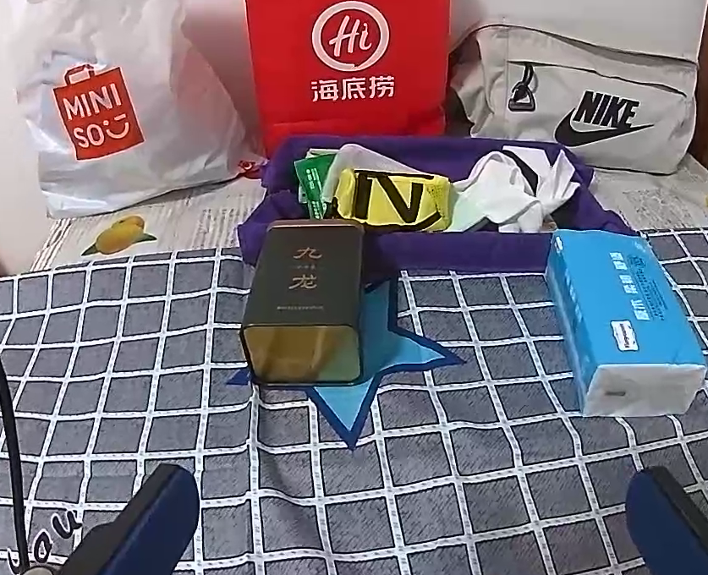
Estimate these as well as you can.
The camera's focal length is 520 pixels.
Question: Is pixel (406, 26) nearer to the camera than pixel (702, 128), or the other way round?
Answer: pixel (406, 26)

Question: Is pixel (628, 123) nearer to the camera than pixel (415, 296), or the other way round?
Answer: pixel (415, 296)

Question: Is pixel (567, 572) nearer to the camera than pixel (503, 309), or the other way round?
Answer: pixel (567, 572)

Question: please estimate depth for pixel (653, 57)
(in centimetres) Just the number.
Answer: 56.2

